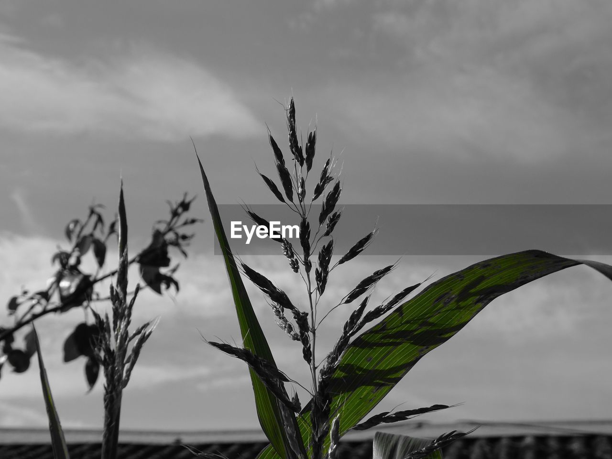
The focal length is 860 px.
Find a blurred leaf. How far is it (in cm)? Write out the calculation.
Pixel: (155, 251)
Opposite edges: (151, 266), (161, 232)
Span in pixels = √((161 - 151)² + (266 - 232)²) = 35 px
Physical span ≈ 3.6 cm
Depth = focal length · physical span / span in pixels = 860 · 3.6 / 35 = 88.5 cm
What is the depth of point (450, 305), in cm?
53.2
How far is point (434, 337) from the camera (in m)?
0.530
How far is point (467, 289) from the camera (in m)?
0.534
